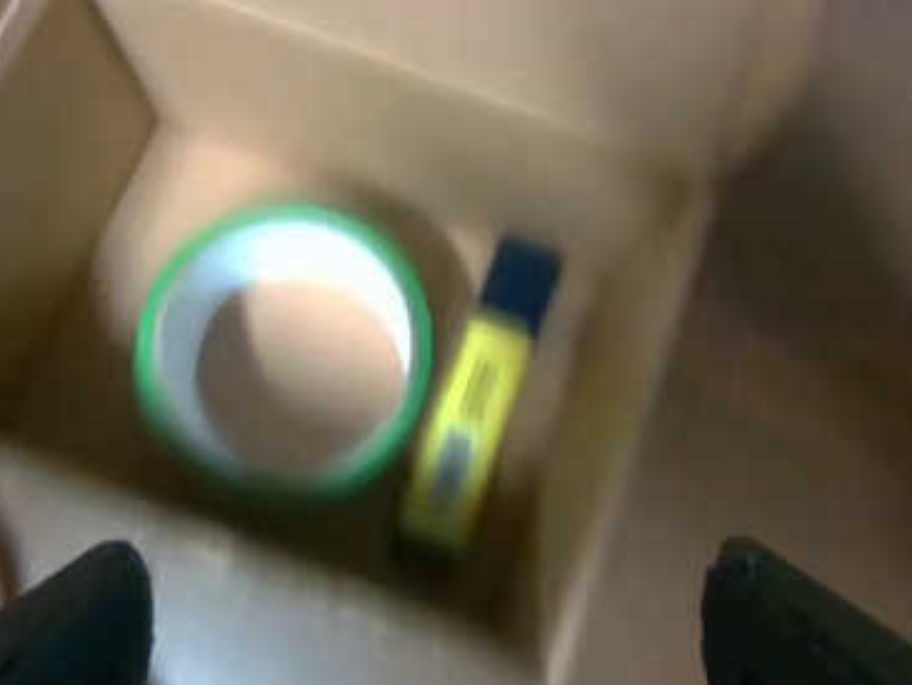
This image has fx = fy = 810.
A gripper closing on the green tape roll @ (291, 243) needs an opening of about 9.1 centimetres.
In reality, the yellow highlighter @ (458, 448) is 2.4 centimetres wide.
End to end, the yellow highlighter @ (458, 448) spans about 11.2 centimetres.
